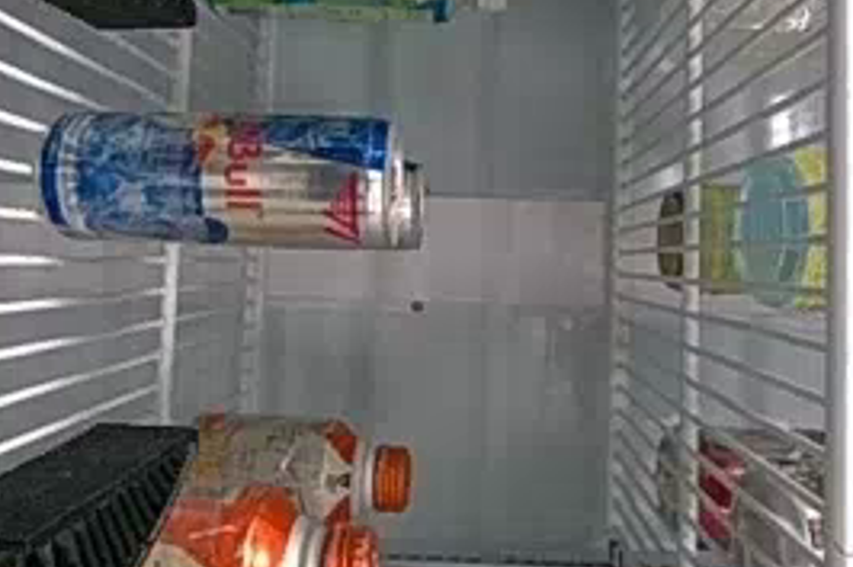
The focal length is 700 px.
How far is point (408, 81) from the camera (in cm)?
55.7
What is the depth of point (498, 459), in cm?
54.5
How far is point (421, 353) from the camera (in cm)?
54.8
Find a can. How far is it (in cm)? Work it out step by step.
Location: (242, 180)
Opposite edges: (220, 240), (222, 115)
Size in the image = √((222 − 220)² + (240 − 115)²) = 125 px
Actual size ≈ 4.7 cm
Distance from the camera = focal length × actual size / size in the image = 700 × 4.7 / 125 = 26.3 cm
